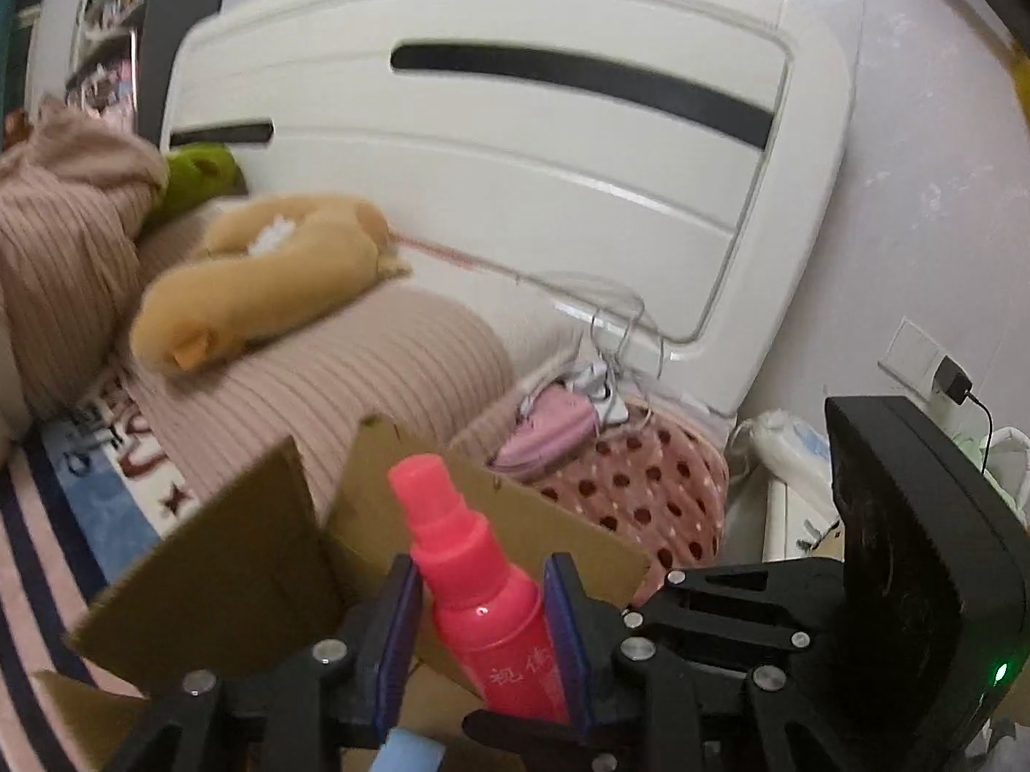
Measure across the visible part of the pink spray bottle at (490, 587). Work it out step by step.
Physical span ≈ 2.7 cm
Opposite edges: (432, 607), (528, 575)
Span in the image = √((528 - 432)² + (607 - 575)²) = 101 px
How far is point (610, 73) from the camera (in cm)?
37.0
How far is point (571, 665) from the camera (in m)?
0.081
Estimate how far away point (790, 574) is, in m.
0.140
